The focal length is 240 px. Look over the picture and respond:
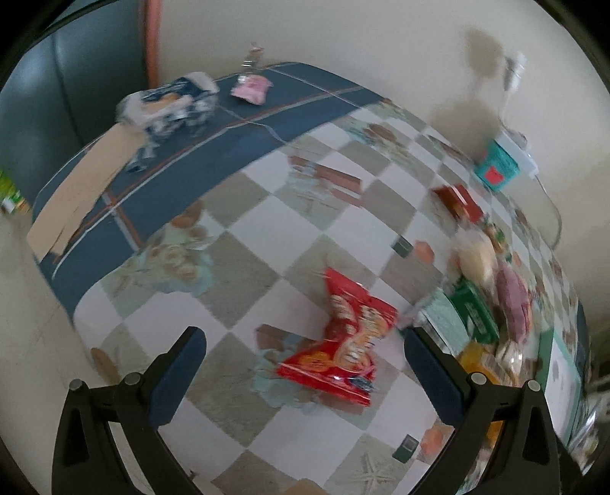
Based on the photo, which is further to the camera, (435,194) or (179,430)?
(435,194)

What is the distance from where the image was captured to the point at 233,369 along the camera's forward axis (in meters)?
0.150

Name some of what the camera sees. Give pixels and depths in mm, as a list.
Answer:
- small pink packet (252,88): 290 mm
- red packet (341,341): 128 mm

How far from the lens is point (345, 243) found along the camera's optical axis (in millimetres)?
220

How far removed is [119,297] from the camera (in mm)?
149

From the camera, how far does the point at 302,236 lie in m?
0.213

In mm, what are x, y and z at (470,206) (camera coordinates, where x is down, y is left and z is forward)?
(-78, -235, 264)

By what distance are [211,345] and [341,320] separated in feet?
0.315

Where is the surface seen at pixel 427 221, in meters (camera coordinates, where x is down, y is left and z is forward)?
(-0.051, -0.156, 0.262)

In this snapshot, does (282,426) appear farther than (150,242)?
No

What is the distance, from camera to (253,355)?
0.158 meters

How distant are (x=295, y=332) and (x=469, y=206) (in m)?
0.289

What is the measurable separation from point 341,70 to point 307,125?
33.6 centimetres

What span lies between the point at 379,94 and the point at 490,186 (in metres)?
0.337

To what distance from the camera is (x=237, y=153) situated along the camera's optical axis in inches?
9.78

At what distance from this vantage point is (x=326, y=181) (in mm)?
254

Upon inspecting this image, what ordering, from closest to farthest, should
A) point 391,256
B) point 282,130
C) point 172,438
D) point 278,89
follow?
point 172,438
point 391,256
point 282,130
point 278,89

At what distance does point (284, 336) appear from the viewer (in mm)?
170
